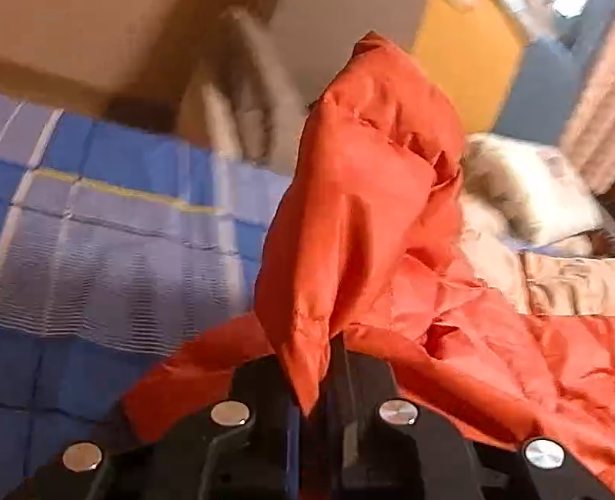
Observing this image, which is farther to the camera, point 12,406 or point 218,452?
point 12,406

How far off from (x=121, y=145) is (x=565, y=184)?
3.795 ft

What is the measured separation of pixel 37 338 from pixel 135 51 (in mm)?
1233

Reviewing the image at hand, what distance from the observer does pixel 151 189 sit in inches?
14.94

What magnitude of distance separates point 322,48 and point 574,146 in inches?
46.93

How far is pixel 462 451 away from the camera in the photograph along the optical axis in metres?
0.068

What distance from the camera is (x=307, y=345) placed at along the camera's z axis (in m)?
0.095

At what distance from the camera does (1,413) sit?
19.9 centimetres

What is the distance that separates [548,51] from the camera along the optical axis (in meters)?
1.286

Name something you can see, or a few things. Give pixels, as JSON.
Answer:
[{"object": "orange jacket", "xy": [367, 190]}]

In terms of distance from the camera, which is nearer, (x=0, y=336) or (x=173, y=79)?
(x=0, y=336)

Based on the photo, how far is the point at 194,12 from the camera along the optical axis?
1208 mm

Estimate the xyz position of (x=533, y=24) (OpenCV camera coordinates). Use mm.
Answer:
(717, -693, 1248)

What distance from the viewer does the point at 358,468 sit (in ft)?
0.234

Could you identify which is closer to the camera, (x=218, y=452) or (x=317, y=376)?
(x=218, y=452)

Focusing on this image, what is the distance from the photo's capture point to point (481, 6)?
112.3 cm

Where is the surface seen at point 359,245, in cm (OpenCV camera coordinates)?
(1.3, -0.1, 11.5)

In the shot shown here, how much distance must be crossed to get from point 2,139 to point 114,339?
20.8 centimetres
